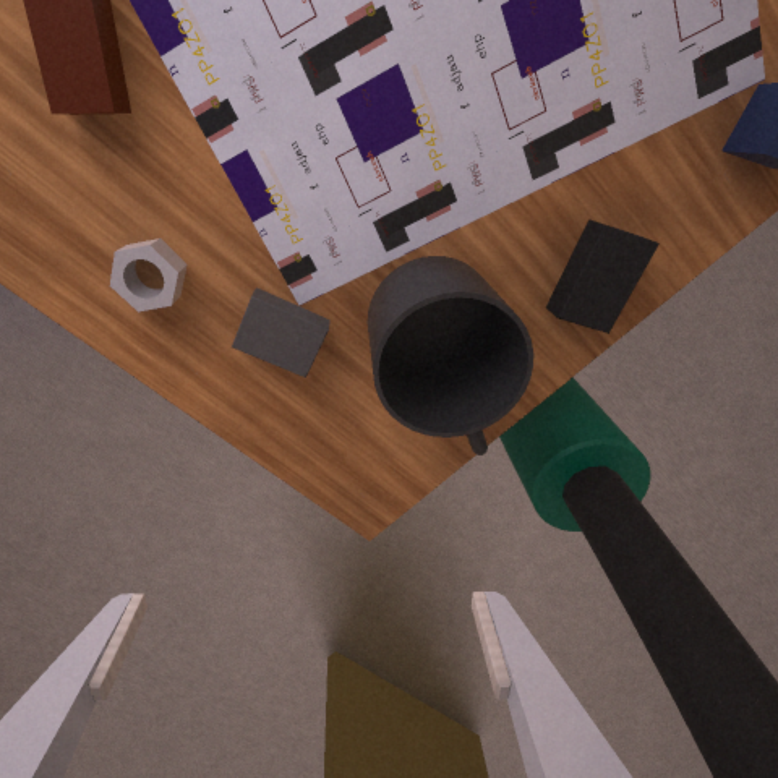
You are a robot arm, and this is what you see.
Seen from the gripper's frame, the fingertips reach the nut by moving 13.0 cm left, 0.4 cm up and 24.8 cm forward.
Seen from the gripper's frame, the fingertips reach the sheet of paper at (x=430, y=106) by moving 5.3 cm right, 10.6 cm up and 25.6 cm forward.
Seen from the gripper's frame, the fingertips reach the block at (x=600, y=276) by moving 16.0 cm right, 1.3 cm up and 23.8 cm forward.
